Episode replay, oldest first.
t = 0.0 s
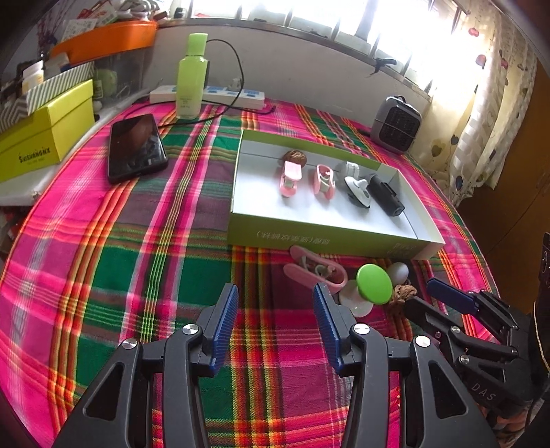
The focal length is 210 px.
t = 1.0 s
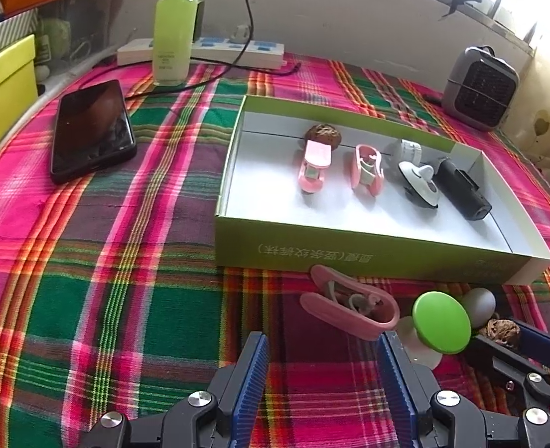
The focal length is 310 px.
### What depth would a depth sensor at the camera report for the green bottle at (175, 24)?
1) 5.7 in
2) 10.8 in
2

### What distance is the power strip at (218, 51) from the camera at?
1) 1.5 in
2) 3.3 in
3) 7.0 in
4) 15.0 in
4

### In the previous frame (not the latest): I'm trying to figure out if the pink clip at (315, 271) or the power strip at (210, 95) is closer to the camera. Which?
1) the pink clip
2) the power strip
1

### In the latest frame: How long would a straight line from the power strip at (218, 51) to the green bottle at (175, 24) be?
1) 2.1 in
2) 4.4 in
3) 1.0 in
2

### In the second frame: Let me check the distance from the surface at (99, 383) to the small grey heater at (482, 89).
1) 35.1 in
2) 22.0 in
2

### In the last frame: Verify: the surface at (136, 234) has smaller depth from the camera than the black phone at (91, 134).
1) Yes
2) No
1

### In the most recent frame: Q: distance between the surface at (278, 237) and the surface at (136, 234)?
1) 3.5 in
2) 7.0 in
1

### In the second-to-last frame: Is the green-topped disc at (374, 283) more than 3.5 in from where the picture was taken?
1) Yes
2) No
1

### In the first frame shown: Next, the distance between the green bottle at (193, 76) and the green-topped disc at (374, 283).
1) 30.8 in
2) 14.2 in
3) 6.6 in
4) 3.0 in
2

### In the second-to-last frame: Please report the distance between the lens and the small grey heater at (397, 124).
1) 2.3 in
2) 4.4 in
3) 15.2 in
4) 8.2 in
3

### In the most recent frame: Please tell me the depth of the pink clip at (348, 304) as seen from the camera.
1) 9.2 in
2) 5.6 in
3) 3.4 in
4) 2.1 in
2

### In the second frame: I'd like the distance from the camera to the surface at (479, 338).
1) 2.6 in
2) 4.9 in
2

